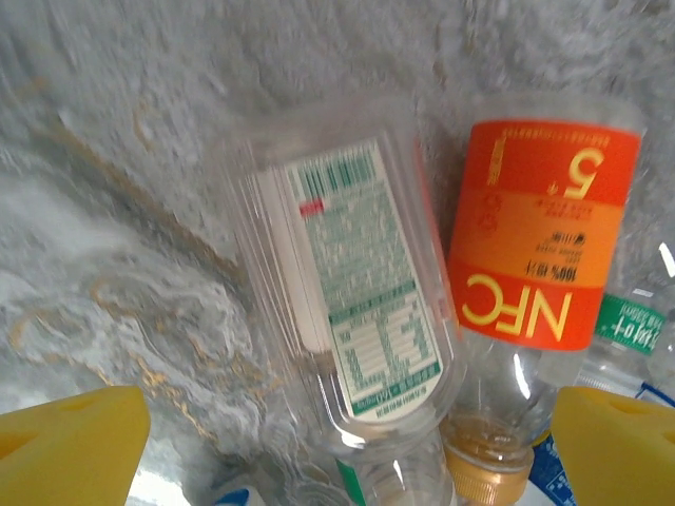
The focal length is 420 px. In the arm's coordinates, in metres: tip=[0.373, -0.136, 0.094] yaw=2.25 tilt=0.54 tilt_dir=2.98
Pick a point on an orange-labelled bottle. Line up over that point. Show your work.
Orange-labelled bottle: at (533, 242)
Going straight down, the gripper lands at: (317, 377)
Gap right in the image ≈ 0.075 m
Gap up in the image ≈ 0.034 m
Image right, in the arm's axes = (cos(yaw), sin(yaw)) = (cos(2.25), sin(2.25)) = (-0.628, 0.778)
Image up, in the arm's axes = (-sin(yaw), cos(yaw)) = (-0.778, -0.628)
Move = gap right × image right + gap up × image up = 0.075 × (-0.628, 0.778) + 0.034 × (-0.778, -0.628) = (-0.074, 0.037) m
Target = tip + move = (0.373, -0.136) + (-0.074, 0.037) = (0.299, -0.099) m
Length of the move = √((-0.074)² + 0.037²) = 0.083 m
Already lined up (within 0.02 m)? 0.083 ≥ 0.02, so no
